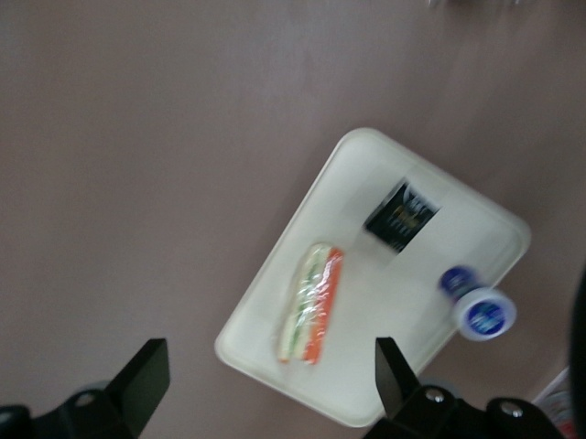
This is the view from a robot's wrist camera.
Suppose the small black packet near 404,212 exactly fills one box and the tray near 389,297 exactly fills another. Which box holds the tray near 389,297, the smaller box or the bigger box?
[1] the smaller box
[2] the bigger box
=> [2] the bigger box
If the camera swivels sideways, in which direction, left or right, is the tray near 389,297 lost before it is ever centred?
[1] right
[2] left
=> [2] left
